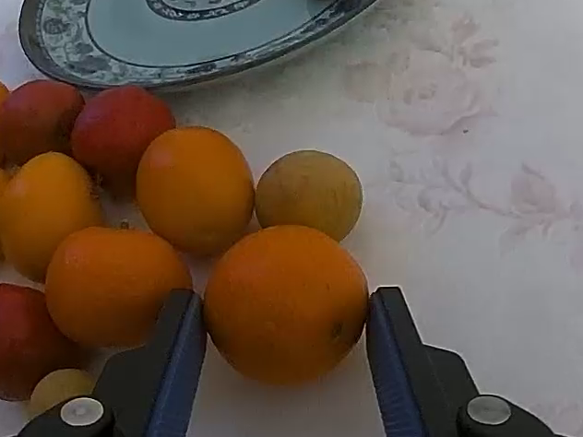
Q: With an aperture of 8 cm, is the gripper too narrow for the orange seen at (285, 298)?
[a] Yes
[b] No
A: [b] No
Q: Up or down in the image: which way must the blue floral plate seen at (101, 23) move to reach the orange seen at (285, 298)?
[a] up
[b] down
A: [b] down
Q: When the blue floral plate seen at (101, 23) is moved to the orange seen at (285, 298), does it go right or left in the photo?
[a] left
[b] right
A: [b] right
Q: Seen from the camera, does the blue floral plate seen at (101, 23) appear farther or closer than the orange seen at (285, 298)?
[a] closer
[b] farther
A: [b] farther
